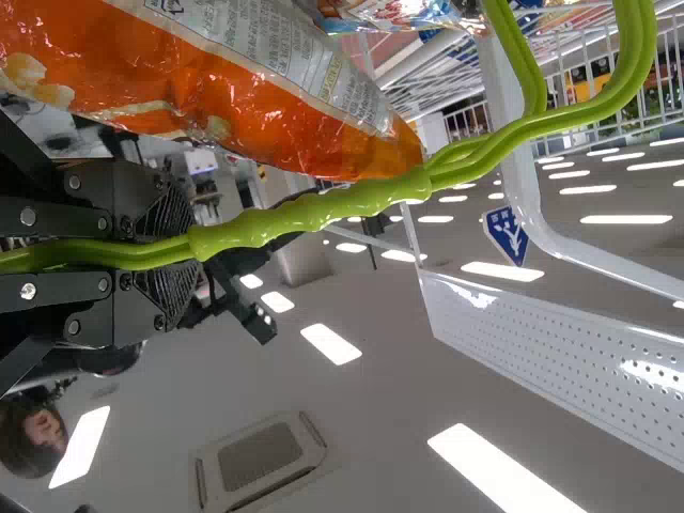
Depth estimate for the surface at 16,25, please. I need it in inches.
about 5.8 inches
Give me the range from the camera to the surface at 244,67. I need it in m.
about 0.172 metres
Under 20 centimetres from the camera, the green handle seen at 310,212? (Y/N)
Y
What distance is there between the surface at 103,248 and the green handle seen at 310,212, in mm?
about 69 millimetres
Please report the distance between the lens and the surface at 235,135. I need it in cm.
about 18.5 centimetres
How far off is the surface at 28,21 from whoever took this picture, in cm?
about 14.8 centimetres
